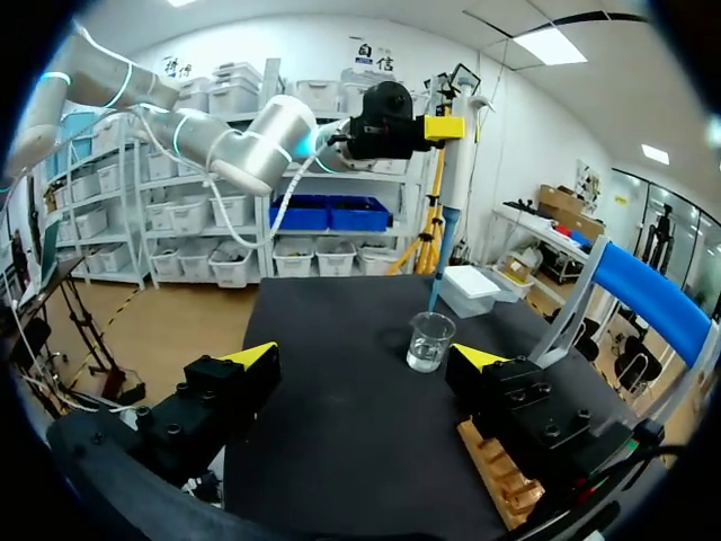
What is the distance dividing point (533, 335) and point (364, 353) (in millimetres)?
389

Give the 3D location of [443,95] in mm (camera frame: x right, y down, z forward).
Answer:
(537, -1156, 1276)

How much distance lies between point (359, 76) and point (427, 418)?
7.780ft

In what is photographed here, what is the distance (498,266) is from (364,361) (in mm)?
2295

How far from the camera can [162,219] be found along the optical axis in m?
1.363

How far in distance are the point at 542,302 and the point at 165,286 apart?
147.05 inches

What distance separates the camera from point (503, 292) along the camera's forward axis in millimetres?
508

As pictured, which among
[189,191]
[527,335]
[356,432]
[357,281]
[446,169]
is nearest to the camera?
[446,169]

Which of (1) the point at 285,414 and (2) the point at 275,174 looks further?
(2) the point at 275,174

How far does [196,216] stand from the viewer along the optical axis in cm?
137.5

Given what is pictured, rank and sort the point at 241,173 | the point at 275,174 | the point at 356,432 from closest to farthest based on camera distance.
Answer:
1. the point at 356,432
2. the point at 241,173
3. the point at 275,174

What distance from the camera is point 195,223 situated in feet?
4.558

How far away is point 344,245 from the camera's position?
2.102 m

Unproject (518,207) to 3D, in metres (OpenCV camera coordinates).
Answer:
(1.508, -0.541, 1.942)

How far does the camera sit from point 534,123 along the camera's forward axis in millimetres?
2133

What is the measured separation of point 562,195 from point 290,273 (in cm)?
339.5

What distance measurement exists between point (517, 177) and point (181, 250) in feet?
12.175

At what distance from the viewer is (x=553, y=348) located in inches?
14.81

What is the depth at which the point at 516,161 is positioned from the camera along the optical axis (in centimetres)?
232.2

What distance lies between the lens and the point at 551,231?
5.156ft

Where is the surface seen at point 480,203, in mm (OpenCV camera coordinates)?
(1328, -687, 2457)

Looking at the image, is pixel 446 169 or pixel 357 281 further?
pixel 357 281
